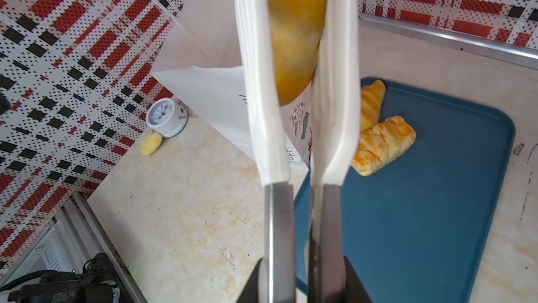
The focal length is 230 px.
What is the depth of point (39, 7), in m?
0.44
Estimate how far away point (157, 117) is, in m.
0.57
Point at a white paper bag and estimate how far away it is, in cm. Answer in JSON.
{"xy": [216, 81], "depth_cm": 23.5}
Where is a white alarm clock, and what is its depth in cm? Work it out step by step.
Pixel: (166, 114)
Edges: (151, 105), (183, 127)
Apparent size = sqrt((183 - 151)^2 + (127 - 105)^2) = 39 px
Real size: about 10.0 cm
Distance from the camera = focal length * real size / apparent size = 230 * 10.0 / 39 = 59.0 cm
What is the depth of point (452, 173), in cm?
36.0
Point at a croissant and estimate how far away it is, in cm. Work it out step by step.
Pixel: (389, 138)
Edges: (370, 128), (391, 161)
Apparent size = sqrt((391 - 370)^2 + (161 - 128)^2) = 39 px
Real size: about 6.0 cm
Distance from the camera = focal length * real size / apparent size = 230 * 6.0 / 39 = 35.4 cm
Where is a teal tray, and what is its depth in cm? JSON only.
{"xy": [417, 210], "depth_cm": 35.5}
